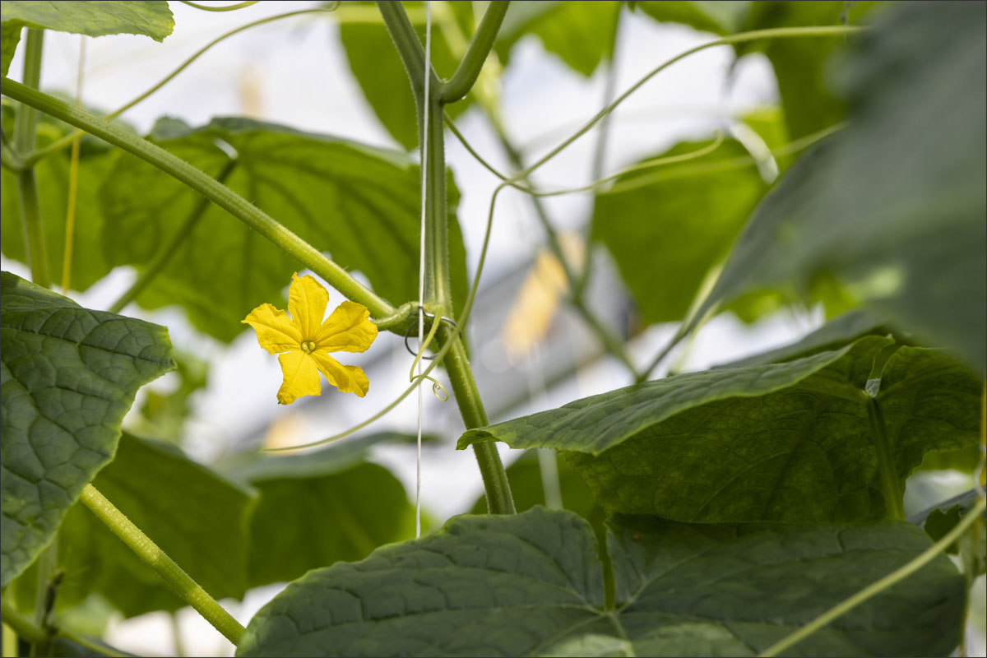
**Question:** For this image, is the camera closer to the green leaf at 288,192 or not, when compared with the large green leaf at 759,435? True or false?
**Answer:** False

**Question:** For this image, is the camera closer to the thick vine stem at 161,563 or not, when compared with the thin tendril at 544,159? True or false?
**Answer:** True

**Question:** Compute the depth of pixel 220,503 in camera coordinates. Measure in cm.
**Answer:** I'd say 60.5 centimeters.

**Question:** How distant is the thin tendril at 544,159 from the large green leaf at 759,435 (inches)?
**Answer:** 4.6 inches or so.

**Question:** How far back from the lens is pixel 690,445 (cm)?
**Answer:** 41.7 centimeters, roughly.

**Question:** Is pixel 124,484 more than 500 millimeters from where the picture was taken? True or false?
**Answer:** True

